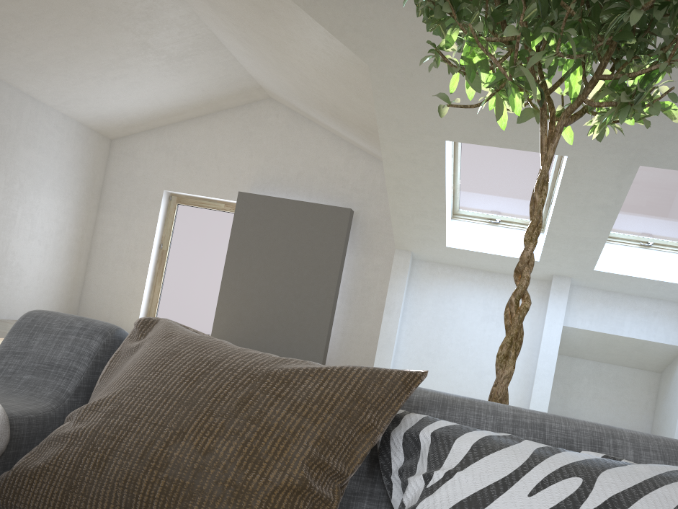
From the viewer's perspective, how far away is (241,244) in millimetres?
8855

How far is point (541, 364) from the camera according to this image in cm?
704

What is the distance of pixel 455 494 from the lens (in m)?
0.78

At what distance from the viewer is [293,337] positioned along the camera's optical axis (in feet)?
27.9

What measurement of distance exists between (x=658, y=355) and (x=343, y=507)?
734cm

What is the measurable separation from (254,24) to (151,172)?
417cm

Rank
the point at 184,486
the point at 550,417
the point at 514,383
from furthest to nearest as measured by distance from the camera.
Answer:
the point at 514,383
the point at 550,417
the point at 184,486

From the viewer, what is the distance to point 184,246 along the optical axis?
963 centimetres

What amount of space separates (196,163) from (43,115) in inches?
78.7

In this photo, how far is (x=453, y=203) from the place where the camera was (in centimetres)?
711

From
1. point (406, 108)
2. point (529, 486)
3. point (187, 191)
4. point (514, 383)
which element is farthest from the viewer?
point (187, 191)

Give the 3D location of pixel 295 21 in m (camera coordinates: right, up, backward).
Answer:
(-0.34, 1.82, -5.26)

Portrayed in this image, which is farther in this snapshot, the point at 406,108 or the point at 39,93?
the point at 39,93

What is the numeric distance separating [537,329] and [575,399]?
52.0 inches

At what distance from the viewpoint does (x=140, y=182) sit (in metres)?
9.71

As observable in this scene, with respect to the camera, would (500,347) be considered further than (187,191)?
No

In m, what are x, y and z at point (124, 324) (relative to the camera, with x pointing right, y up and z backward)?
(-3.11, -1.02, -9.46)

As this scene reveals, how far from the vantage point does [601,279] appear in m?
6.97

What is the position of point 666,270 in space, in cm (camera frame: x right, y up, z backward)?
(350, -17, -666)

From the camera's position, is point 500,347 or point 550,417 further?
point 500,347

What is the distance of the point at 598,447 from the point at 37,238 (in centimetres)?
887

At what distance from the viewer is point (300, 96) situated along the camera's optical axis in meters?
7.98

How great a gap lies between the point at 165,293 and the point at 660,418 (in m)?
6.93
